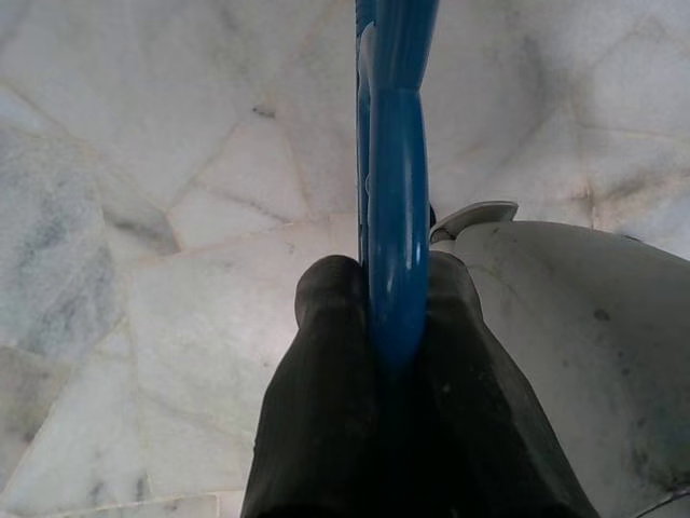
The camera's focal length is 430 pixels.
[INFO] the pale marble floor at <129, 163> / the point at <259, 340> distance: 31.8 cm
[INFO] additional distance the pale marble floor at <129, 163> beyond the point at <355, 323>: 54.7 cm
[INFO] distance camera to the point at <177, 258>: 63.6 cm
[INFO] the point at <259, 340> camera depth: 65.4 cm
[INFO] distance from the point at <673, 163> to the point at <141, 229>: 74.9 cm
